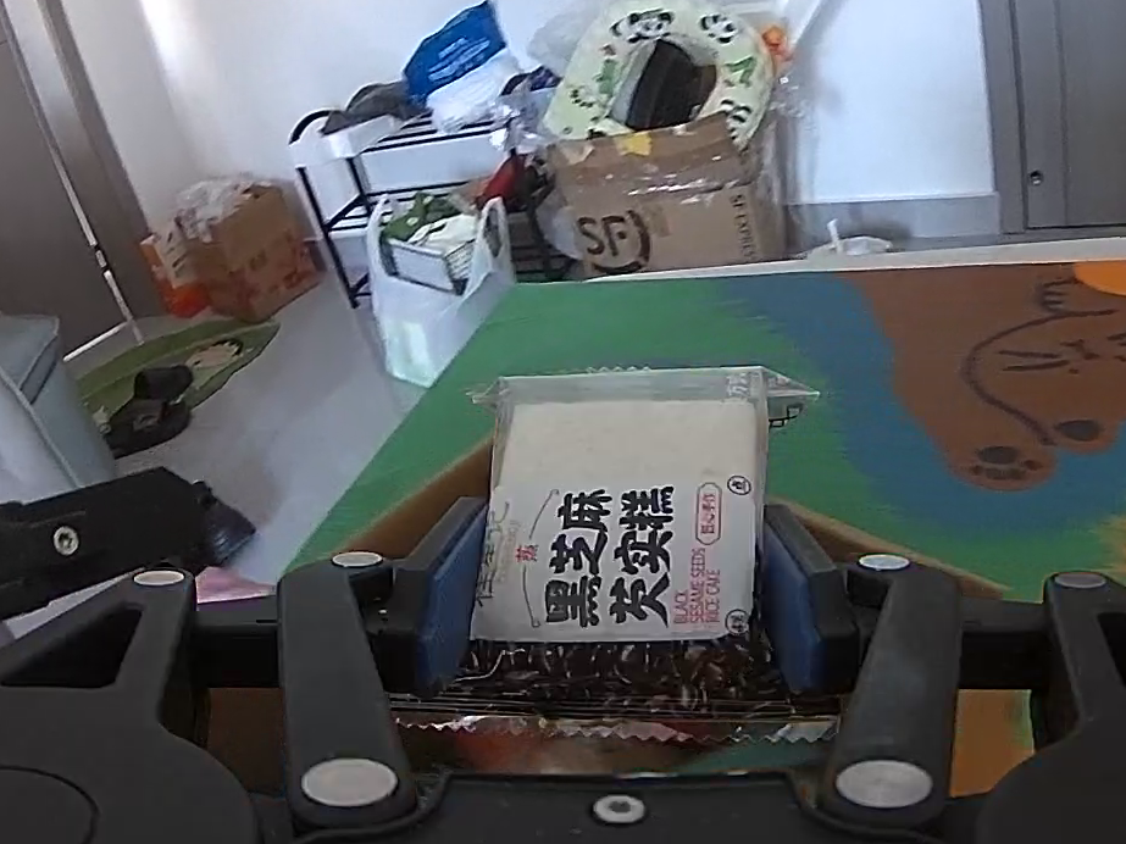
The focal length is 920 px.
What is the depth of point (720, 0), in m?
1.757
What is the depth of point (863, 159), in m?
1.889
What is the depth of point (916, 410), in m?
0.386
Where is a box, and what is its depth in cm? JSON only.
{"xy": [650, 200], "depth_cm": 173.0}
